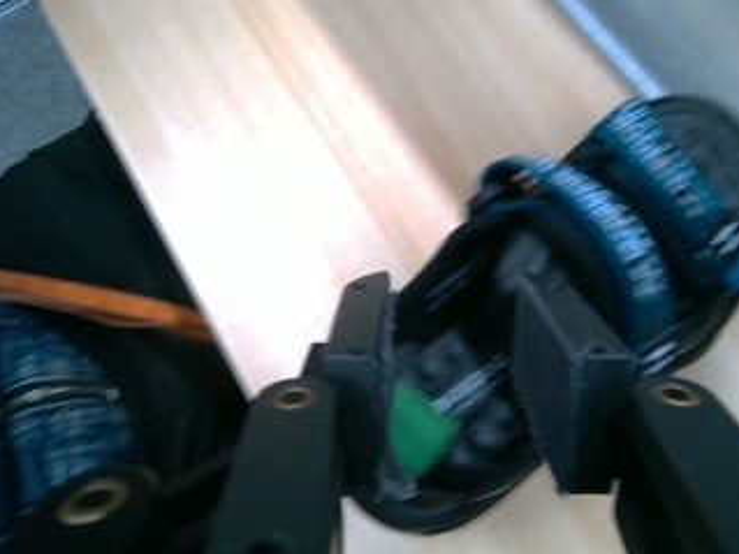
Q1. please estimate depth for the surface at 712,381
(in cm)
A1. 18.3 cm

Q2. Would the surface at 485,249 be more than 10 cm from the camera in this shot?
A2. Yes

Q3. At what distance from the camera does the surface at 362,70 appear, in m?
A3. 0.237 m

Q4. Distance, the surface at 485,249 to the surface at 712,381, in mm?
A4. 113 mm

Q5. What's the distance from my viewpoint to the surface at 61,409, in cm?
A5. 26.0 cm

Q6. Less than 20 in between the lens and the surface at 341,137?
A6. Yes

